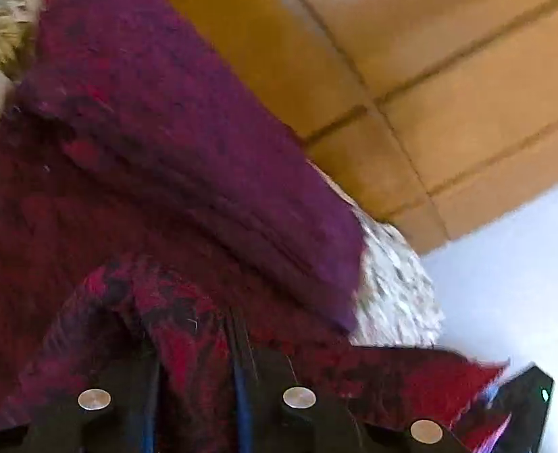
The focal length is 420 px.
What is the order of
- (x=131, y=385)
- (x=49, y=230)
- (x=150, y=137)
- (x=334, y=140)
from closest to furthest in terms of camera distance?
(x=131, y=385) < (x=49, y=230) < (x=150, y=137) < (x=334, y=140)

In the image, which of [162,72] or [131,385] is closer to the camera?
[131,385]

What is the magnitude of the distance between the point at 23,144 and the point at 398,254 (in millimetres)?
847

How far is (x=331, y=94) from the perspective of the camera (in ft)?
2.018

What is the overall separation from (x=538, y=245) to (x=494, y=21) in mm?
927

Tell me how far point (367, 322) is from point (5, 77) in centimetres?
58.0

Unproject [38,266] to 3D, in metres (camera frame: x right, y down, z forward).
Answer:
(-0.108, 0.019, 0.166)

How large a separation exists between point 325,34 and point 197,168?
0.356 m

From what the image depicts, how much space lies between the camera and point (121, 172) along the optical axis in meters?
0.228

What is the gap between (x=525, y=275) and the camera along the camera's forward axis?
1220 mm

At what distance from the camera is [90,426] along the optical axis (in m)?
0.066

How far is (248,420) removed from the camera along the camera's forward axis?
3.00 inches

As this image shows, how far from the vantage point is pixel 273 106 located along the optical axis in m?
0.611

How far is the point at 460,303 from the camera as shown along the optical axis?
4.288 feet

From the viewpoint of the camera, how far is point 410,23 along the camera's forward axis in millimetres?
527

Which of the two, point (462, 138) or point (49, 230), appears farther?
point (462, 138)

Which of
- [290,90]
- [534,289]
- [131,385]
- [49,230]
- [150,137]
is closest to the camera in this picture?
[131,385]

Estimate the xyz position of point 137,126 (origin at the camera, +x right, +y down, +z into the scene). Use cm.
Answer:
(-8.0, -5.8, 22.6)

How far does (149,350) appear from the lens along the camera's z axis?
9.5cm

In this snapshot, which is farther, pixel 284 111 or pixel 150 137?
pixel 284 111

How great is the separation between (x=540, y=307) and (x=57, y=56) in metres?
1.452

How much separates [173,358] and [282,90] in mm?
546

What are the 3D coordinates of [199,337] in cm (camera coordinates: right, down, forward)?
(-1.9, 2.8, 9.9)
